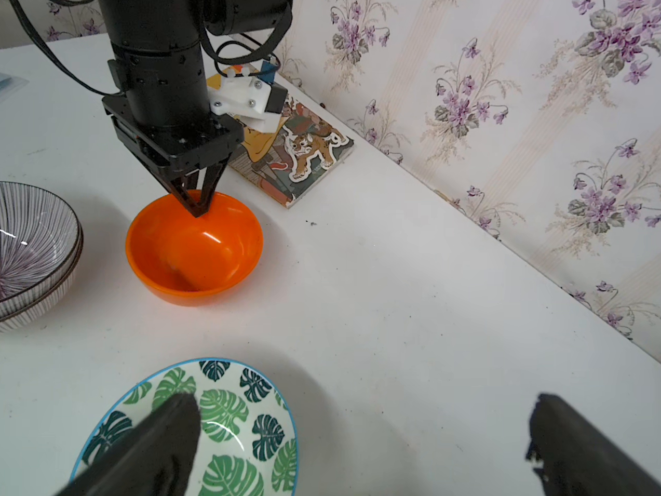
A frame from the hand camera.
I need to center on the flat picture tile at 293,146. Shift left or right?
left
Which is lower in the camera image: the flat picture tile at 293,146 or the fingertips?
the fingertips
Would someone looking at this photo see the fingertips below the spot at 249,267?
yes
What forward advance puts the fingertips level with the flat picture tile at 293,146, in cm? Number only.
43.0
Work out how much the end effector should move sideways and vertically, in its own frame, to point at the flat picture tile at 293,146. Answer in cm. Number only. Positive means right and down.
[-9.8, 5.7]
